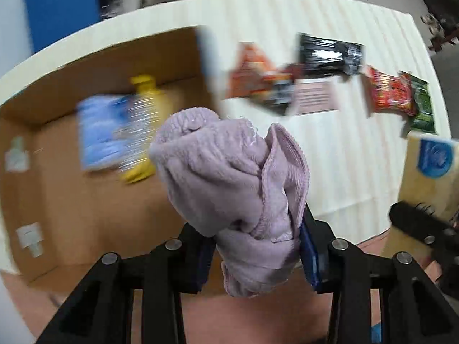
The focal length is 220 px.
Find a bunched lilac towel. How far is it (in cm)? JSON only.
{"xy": [232, 173], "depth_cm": 8.3}
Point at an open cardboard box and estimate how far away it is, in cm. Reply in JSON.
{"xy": [74, 187], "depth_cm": 24.4}
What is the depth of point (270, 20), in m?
0.33
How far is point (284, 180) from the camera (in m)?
0.10
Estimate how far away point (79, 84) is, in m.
0.20
